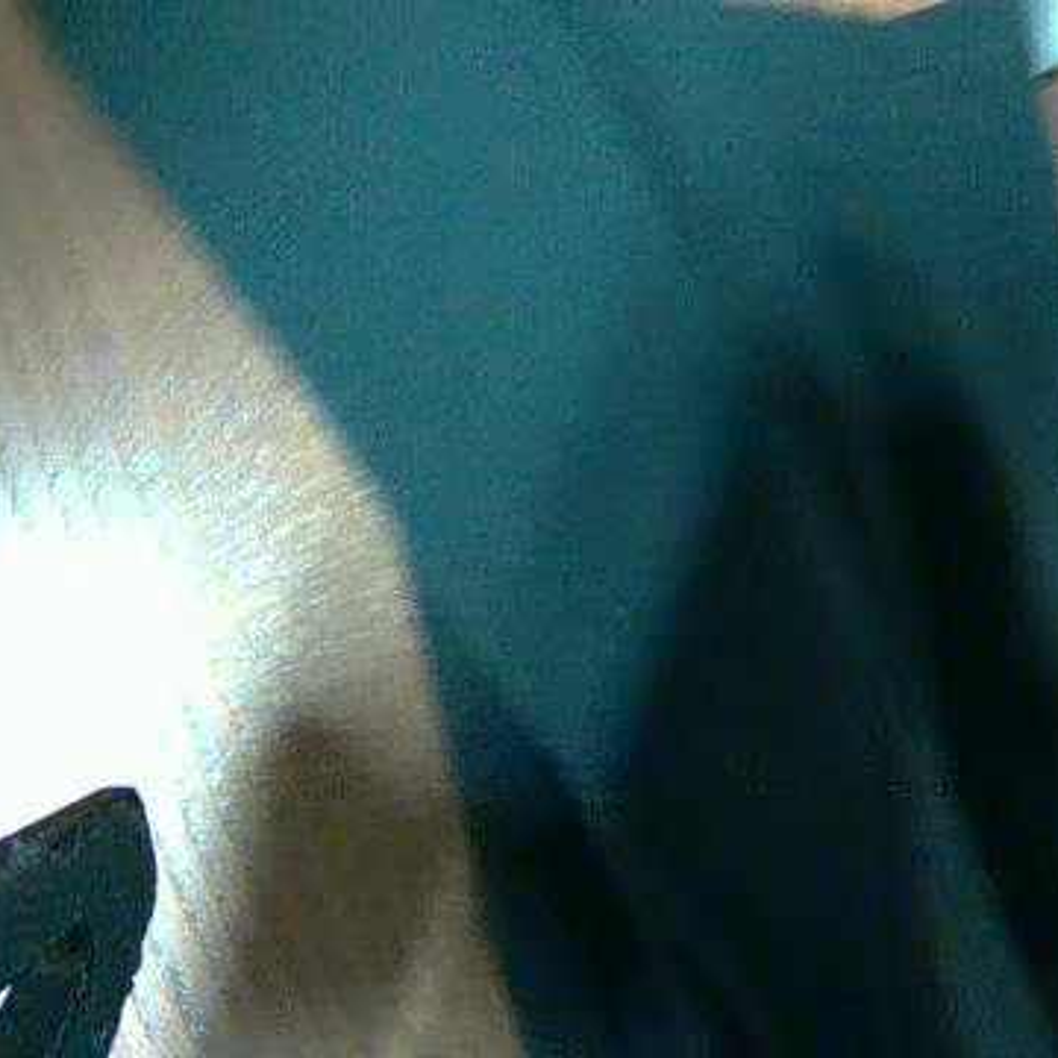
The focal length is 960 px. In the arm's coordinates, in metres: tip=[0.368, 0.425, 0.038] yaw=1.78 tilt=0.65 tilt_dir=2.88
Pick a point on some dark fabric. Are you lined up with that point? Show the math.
Dark fabric: at (633, 239)
Going straight down, the gripper lands at: (517, 808)
Error right in the picture ≈ 0.015 m
Error up in the picture ≈ 0.087 m
Picture right, in the arm's axes = (cos(yaw), sin(yaw)) = (cos(1.78), sin(1.78)) = (-0.208, 0.978)
Picture up, in the arm's axes = (-sin(yaw), cos(yaw)) = (-0.978, -0.208)
Move = error right × picture right + error up × picture up = 0.015 × (-0.208, 0.978) + 0.087 × (-0.978, -0.208) = (-0.088, -0.003) m
New position = tip + move = (0.368, 0.425) + (-0.088, -0.003) = (0.280, 0.422) m
Distance to move = √((-0.088)² + (-0.003)²) = 0.088 m
Lined up (within 0.02 m)? 0.088 ≥ 0.02, so no
